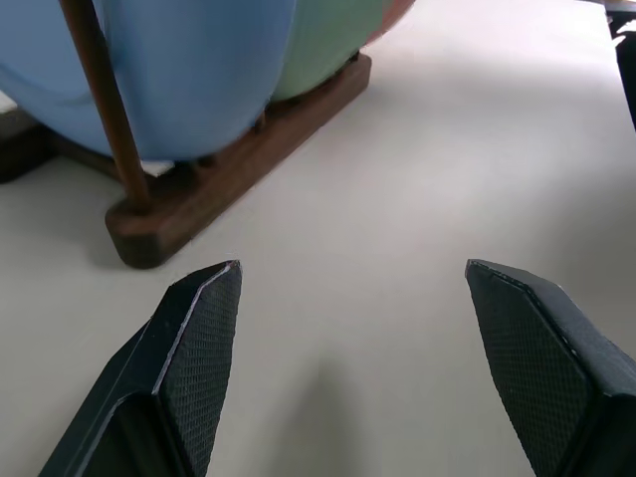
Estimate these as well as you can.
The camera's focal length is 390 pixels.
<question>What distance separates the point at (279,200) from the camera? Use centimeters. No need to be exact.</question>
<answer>20 centimeters</answer>
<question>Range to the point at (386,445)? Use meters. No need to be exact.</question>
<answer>0.12 meters</answer>
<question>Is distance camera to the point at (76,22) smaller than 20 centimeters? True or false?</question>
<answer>True</answer>
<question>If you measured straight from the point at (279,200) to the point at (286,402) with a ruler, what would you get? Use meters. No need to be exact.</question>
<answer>0.10 meters</answer>
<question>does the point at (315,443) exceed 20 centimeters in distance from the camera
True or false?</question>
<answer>False</answer>
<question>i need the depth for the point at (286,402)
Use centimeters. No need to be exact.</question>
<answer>12 centimeters</answer>
